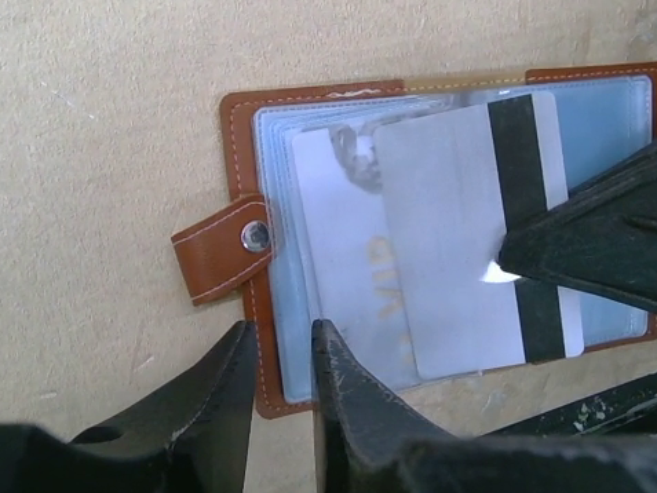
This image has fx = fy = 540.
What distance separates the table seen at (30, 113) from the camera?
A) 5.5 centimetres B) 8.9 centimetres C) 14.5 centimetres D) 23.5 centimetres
C
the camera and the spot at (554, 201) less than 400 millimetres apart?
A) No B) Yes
B
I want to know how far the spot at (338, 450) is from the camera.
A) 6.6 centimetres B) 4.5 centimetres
A
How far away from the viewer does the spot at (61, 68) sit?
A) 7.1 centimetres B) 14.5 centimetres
B
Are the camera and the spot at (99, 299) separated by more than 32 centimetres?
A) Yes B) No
B
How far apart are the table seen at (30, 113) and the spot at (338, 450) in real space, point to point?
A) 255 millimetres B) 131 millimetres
B
